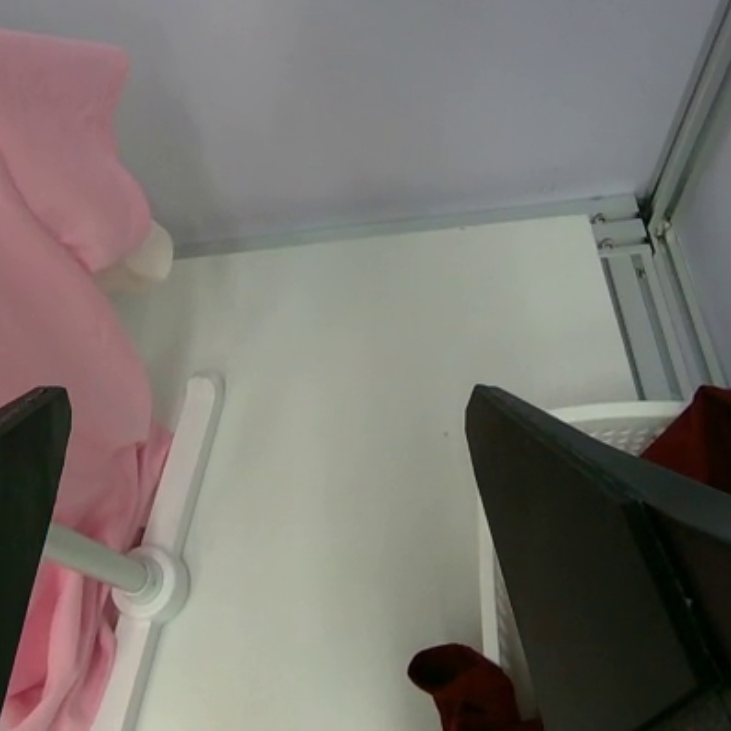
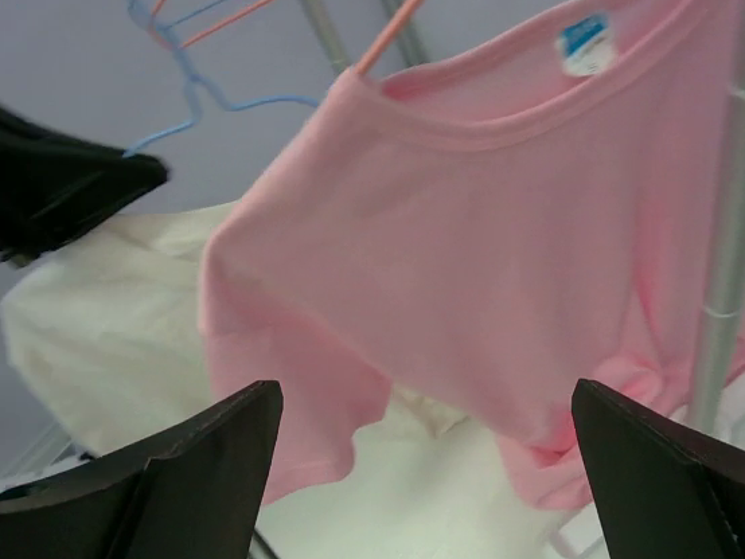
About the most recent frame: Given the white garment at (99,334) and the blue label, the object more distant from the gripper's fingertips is the white garment.
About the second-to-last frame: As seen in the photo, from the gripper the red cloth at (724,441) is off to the right.
